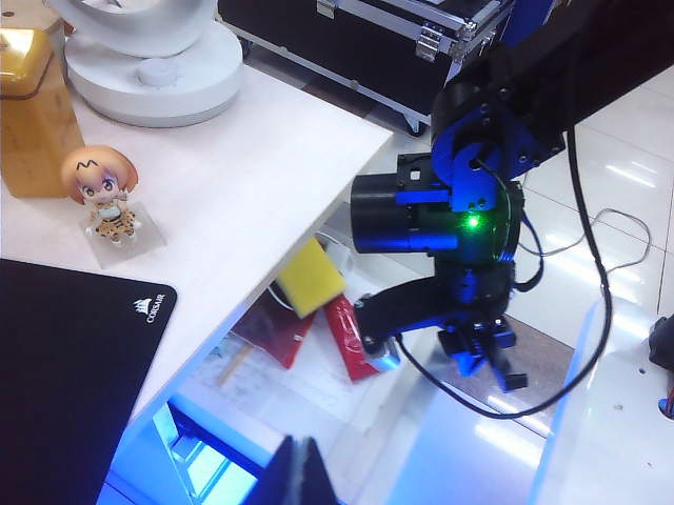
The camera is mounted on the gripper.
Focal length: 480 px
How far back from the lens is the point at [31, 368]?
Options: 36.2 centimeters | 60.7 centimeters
36.2 centimeters
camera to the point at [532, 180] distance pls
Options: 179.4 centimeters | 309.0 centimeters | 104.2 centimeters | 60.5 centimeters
179.4 centimeters
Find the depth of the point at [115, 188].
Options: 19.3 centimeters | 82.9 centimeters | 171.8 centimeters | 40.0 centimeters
40.0 centimeters
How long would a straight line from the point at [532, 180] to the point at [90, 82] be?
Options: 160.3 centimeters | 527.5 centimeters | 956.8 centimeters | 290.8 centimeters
160.3 centimeters
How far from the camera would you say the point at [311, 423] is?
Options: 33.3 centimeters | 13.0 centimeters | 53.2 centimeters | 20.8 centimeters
53.2 centimeters
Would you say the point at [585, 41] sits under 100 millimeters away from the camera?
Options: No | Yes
No
